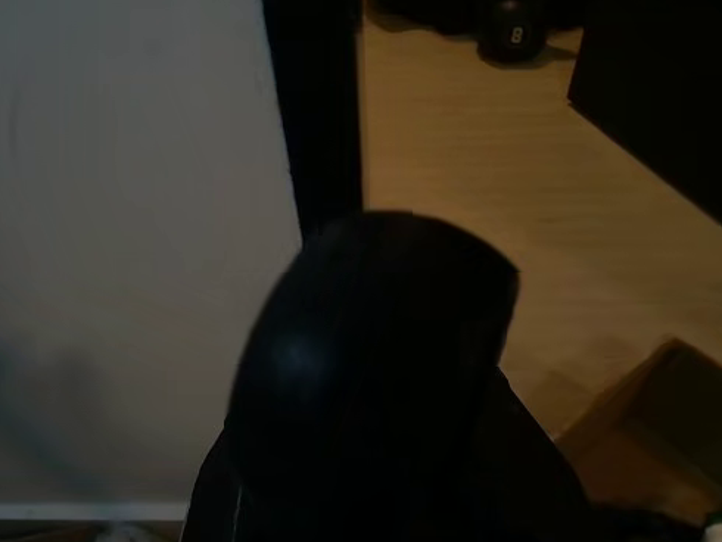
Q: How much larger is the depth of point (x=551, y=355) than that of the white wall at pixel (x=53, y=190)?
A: ~0.611 m
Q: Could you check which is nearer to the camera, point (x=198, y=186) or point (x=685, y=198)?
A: Point (x=198, y=186)
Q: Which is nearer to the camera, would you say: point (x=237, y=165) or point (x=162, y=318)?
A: Point (x=237, y=165)
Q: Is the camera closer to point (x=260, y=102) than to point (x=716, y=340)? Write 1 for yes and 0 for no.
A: 1
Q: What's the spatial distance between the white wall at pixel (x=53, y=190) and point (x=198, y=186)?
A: ~0.067 m
